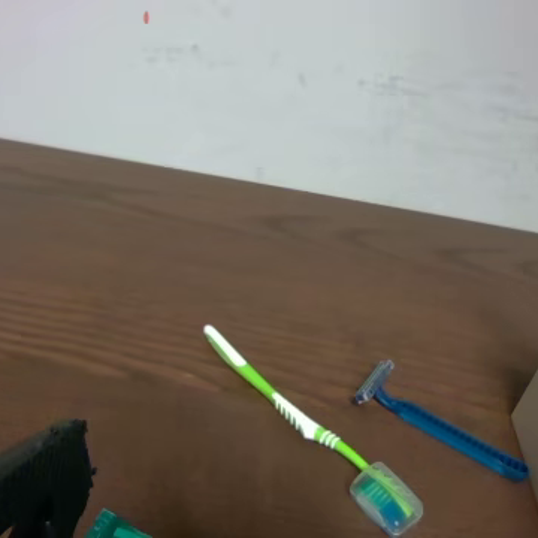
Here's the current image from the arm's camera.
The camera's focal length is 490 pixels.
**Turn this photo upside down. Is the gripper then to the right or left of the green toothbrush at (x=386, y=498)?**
right

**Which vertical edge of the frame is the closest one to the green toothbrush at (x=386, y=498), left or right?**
right

